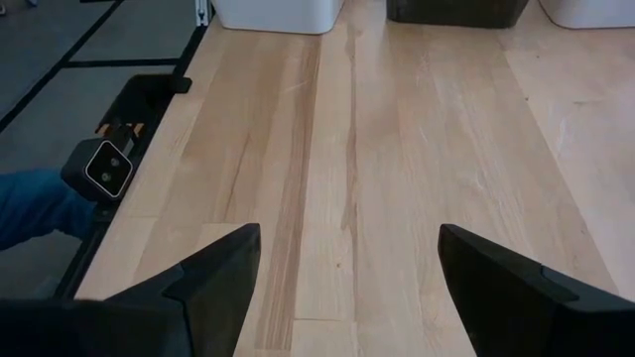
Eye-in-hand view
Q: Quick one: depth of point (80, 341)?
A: 0.037 metres
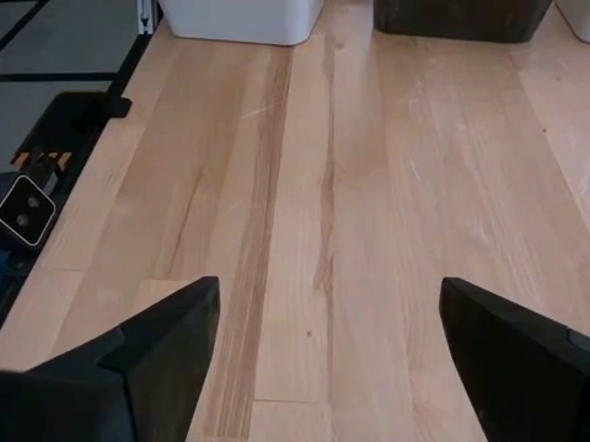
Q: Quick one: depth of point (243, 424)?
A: 0.230 metres
